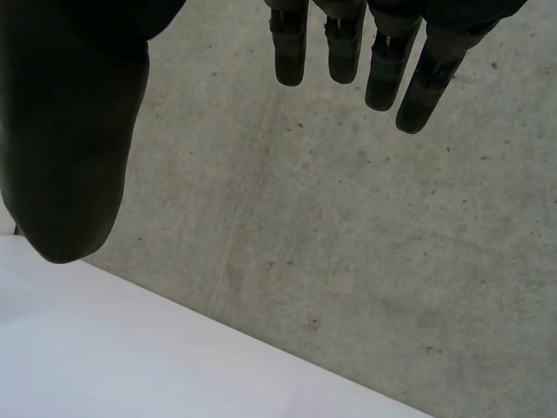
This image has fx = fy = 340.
Query: Say the depth of the spot at pixel (462, 168). Roughly is fine.
Result: 22 inches
Query: how far apart the spot at pixel (199, 69) and the spot at pixel (230, 406)
Roughly is fine.
Result: 25 inches
Query: Which is further off, the spot at pixel (230, 406) or the spot at pixel (194, 213)?
Result: the spot at pixel (194, 213)
Query: How far away from the viewer does the spot at pixel (161, 264) sit? Roughly is fine.
Result: 30 inches
Query: How far apart are the spot at pixel (161, 264) and the spot at pixel (194, 213) in real space, point to point? Roughly is fine.
Result: 5 inches
